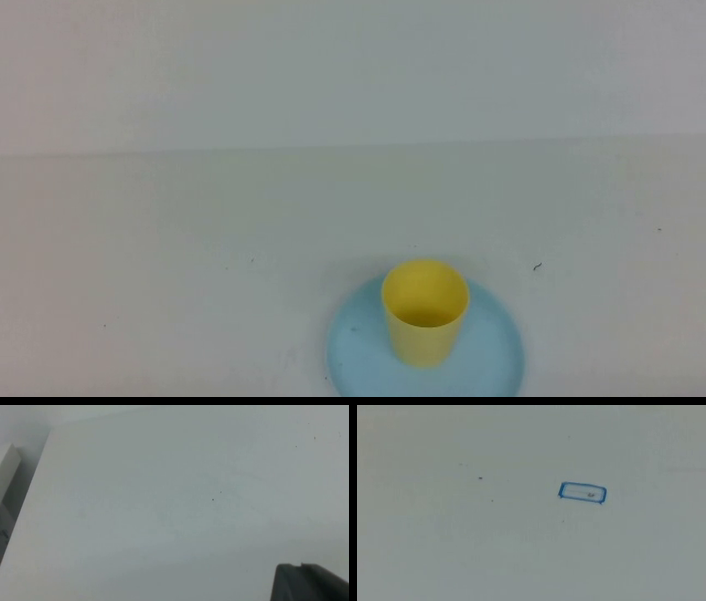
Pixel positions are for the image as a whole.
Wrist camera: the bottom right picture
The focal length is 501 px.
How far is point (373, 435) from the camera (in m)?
0.482
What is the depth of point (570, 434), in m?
0.490
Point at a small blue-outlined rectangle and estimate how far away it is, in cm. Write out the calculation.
Pixel: (583, 492)
Edge pixels: (560, 488), (605, 495)
Apparent size = sqrt((605 - 560)**2 + (495 - 488)**2) = 46 px
True size ~ 3.8 cm
Depth = focal length * true size / apparent size = 501 * 3.8 / 46 = 41.4 cm
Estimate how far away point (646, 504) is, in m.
0.414
